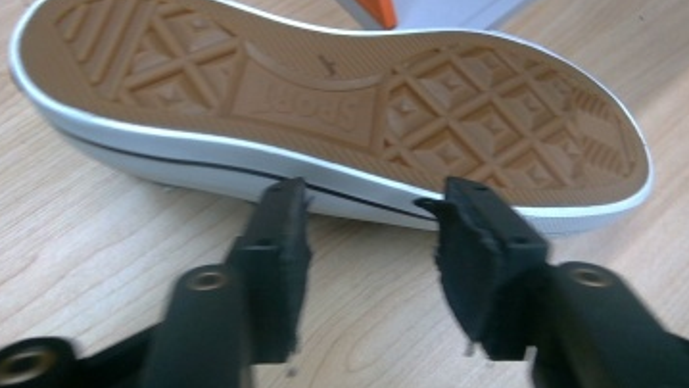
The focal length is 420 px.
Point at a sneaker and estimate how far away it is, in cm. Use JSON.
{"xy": [223, 98], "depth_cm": 13.1}
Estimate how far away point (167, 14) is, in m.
0.145
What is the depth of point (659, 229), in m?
0.210
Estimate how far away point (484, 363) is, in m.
0.188
